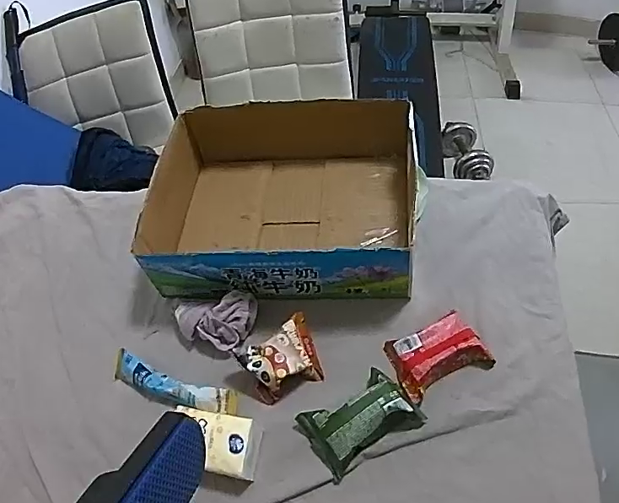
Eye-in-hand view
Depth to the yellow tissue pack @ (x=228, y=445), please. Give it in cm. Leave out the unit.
51.3
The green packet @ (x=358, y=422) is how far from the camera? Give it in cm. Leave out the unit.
52.3
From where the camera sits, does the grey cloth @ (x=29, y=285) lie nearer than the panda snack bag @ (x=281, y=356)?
nope
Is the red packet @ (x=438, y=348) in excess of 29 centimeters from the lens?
yep
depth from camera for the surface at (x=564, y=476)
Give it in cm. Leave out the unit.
46.0
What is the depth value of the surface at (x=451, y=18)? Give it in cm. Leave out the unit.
207.4
